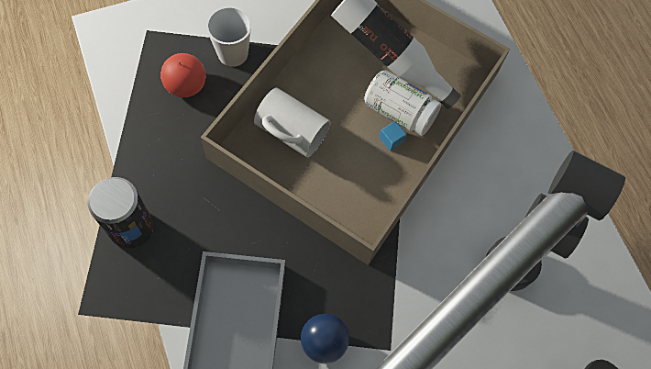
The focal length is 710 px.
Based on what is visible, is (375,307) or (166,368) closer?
(375,307)

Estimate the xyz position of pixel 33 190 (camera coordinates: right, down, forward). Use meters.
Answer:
(-0.818, 0.017, 1.981)

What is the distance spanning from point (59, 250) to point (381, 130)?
1187 mm

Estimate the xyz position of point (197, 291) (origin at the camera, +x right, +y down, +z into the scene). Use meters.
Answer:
(-0.178, 0.149, 0.987)

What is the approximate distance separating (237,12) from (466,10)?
15.76 inches

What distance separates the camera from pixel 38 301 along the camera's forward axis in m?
1.867

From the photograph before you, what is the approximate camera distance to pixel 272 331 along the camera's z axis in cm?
97.1

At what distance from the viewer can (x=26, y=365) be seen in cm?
180.6

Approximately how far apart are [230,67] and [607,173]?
2.054 ft

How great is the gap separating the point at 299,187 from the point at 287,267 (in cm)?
12.6

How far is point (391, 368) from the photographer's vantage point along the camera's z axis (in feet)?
2.600

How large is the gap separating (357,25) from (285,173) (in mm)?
248

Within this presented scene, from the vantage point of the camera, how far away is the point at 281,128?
41.75 inches

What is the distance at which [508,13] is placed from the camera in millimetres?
2272

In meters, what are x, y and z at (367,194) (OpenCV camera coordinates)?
(0.064, 0.015, 1.084)

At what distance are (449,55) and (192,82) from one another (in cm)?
42.9

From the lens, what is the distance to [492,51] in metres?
1.130

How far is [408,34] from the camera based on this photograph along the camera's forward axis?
3.491ft

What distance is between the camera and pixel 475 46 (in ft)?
3.757

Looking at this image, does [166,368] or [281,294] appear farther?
[166,368]
